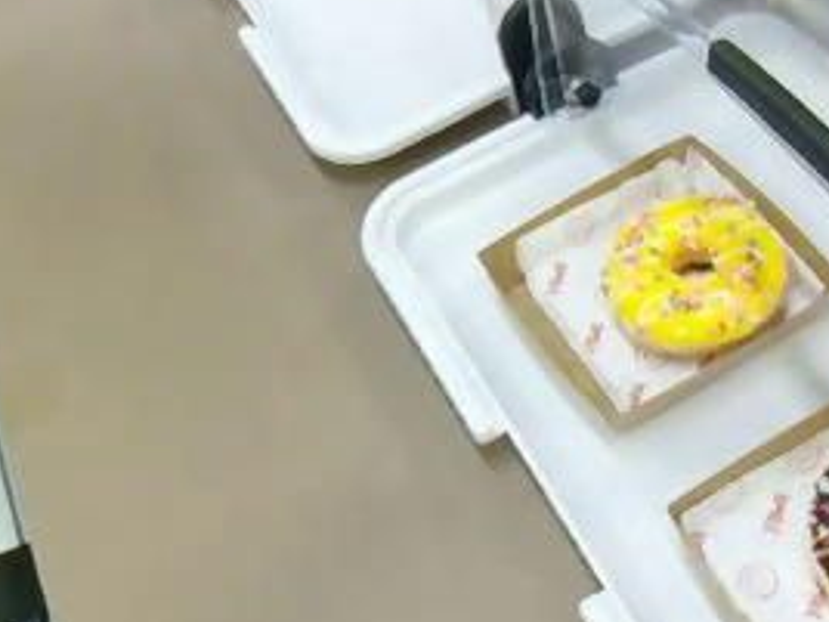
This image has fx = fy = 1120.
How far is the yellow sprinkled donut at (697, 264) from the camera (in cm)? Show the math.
True size ≈ 9.2 cm
Edge pixels: (604, 276), (784, 276)
Size in pixels = 784 − 604 = 180 px
Distance from the camera = focal length × true size ÷ size in pixels = 1120 × 9.2 ÷ 180 = 57.2 cm
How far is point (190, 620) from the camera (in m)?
0.56
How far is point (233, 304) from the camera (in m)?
0.66
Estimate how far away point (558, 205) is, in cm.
59.4
